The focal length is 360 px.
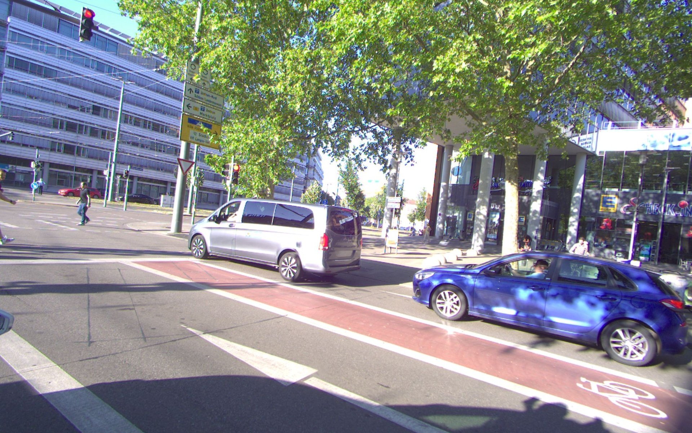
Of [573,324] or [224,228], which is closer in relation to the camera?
[573,324]

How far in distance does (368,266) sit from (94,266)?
25.1ft

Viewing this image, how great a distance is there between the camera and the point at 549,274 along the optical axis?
19.2ft

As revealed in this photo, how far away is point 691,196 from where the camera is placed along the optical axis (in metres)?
30.1

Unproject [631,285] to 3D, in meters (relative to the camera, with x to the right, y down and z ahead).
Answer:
(4.30, 0.87, 5.38)

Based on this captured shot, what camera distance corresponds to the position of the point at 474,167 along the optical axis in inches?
1577

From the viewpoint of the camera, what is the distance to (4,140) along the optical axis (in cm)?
4794

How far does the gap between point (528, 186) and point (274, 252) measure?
31029 mm

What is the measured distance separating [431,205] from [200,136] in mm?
29558

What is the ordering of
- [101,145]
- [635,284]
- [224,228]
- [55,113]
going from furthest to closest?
[101,145]
[55,113]
[224,228]
[635,284]

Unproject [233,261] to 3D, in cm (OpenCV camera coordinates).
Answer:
(-337, 101, 1049)

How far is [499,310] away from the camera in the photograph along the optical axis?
6.14m

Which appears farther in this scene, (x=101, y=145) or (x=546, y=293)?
(x=101, y=145)

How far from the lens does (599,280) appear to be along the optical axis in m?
6.57

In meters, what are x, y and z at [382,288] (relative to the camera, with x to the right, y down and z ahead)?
(0.88, 1.50, 8.88)

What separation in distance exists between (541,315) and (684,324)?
5.83ft

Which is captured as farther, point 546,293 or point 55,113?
point 55,113

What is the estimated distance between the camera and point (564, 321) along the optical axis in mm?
5634

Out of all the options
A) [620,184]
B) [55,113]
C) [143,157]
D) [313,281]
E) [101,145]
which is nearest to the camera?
[313,281]

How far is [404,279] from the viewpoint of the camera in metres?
10.5

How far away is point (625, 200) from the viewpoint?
107 feet

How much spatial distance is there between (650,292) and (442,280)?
3.01 metres

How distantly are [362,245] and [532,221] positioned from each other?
2491 centimetres
